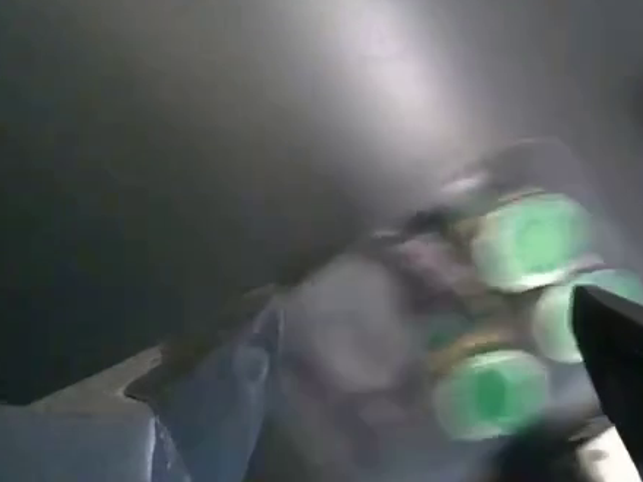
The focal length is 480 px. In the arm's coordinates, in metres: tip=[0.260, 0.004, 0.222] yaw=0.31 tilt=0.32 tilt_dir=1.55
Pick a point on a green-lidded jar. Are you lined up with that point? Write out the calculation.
Green-lidded jar: at (551, 317)
Where the gripper would land: (367, 232)
Error right in the image ≈ 0.086 m
Error up in the image ≈ -0.036 m
Image right, in the arm's axes = (cos(yaw), sin(yaw)) = (cos(0.31), sin(0.31)) = (0.952, 0.305)
Image up, in the arm's axes = (-sin(yaw), cos(yaw)) = (-0.305, 0.952)
Move = error right · image right + error up · image up = 0.086 · (0.952, 0.305) + (-0.036) · (-0.305, 0.952) = (0.093, -0.008) m
Goal = tip + move = (0.260, 0.004) + (0.093, -0.008) = (0.353, -0.004) m
Distance to move = √(0.093² + (-0.008)²) = 0.093 m
Lined up (within 0.02 m)? 0.093 ≥ 0.02, so no
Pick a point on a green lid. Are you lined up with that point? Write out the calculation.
Green lid: at (532, 238)
Where the gripper would land: (367, 232)
Error right in the image ≈ 0.073 m
Error up in the image ≈ 0.005 m
Image right, in the arm's axes = (cos(yaw), sin(yaw)) = (cos(0.31), sin(0.31)) = (0.952, 0.305)
Image up, in the arm's axes = (-sin(yaw), cos(yaw)) = (-0.305, 0.952)
Move = error right · image right + error up · image up = 0.073 · (0.952, 0.305) + 0.005 · (-0.305, 0.952) = (0.068, 0.027) m
Goal = tip + move = (0.260, 0.004) + (0.068, 0.027) = (0.328, 0.031) m
Distance to move = √(0.068² + 0.027²) = 0.073 m
Lined up (within 0.02 m)? 0.073 ≥ 0.02, so no
